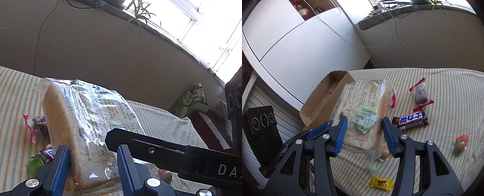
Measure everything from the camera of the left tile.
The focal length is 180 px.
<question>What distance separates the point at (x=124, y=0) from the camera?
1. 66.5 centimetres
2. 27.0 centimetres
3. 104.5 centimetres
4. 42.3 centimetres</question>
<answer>1</answer>
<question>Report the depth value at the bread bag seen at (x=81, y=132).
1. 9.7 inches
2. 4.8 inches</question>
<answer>2</answer>
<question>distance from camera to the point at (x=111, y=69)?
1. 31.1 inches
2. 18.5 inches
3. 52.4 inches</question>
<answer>1</answer>
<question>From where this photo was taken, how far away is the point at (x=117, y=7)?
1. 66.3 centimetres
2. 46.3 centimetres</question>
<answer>1</answer>
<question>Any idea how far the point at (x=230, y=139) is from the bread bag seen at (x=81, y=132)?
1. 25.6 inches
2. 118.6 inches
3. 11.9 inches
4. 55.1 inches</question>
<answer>4</answer>
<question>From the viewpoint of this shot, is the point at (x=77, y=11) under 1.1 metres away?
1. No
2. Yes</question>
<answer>2</answer>
